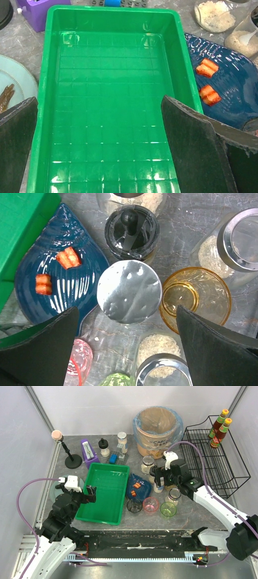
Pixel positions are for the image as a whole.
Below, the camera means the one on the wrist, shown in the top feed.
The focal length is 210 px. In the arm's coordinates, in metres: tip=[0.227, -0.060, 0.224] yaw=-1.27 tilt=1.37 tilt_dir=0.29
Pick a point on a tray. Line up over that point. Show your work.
Tray: pixel (112, 104)
Spot straight below the gripper: (92, 152)
Gap right in the image ≈ 0.033 m
Gap up in the image ≈ 0.081 m
Image right, in the arm's axes = (cos(yaw), sin(yaw)) = (cos(-1.27), sin(-1.27)) = (0.296, -0.955)
Image up, in the arm's axes = (-sin(yaw), cos(yaw)) = (0.955, 0.296)
Move = gap right × image right + gap up × image up = 0.033 × (0.296, -0.955) + 0.081 × (0.955, 0.296) = (0.087, -0.008) m
New position = tip + move = (0.227, -0.060) + (0.087, -0.008) = (0.314, -0.068) m
Length of the move = √(0.087² + (-0.008)²) = 0.087 m
Lined up to begin with (within 0.02 m)? 0.087 ≥ 0.02, so no
